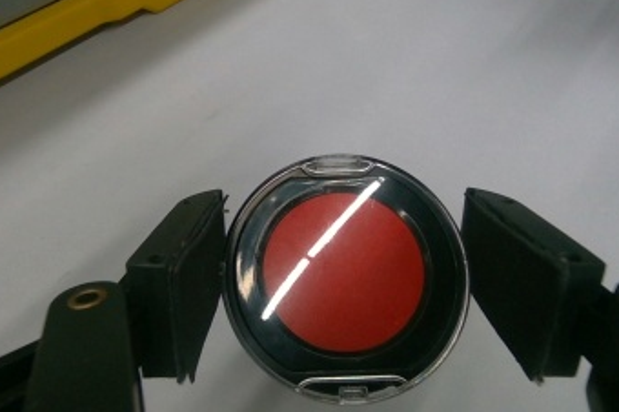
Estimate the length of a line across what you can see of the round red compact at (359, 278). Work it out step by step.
Actual size: about 5.0 cm
Edges: (226, 278), (466, 278)
Apparent size = 466 - 226 = 240 px
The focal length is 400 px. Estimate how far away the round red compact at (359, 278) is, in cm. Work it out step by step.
Depth = focal length * actual size / apparent size = 400 * 5.0 / 240 = 8.3 cm
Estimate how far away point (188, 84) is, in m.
0.215
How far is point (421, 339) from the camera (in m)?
0.077
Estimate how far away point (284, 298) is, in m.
0.080
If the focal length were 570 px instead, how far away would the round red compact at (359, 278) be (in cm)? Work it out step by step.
Depth = focal length * actual size / apparent size = 570 * 5.0 / 240 = 11.9 cm
